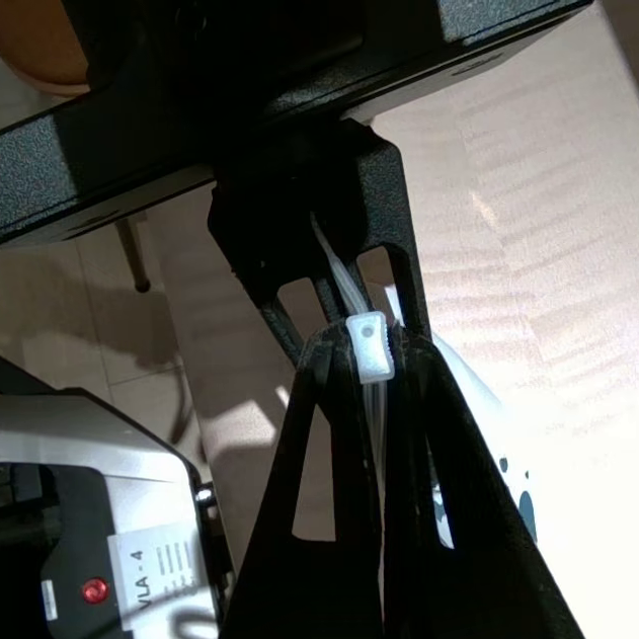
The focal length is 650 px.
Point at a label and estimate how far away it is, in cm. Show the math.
Pixel: (160, 573)
Endpoints: (150, 527), (167, 617)
Size in the image = √((167 − 150)² + (617 − 527)²) = 92 px
True size ≈ 9.7 cm
Depth = focal length × true size ÷ size in the image = 650 × 9.7 ÷ 92 = 68.5 cm
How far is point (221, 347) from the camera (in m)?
0.251
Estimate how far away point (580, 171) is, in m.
0.267
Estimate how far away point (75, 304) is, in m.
1.038
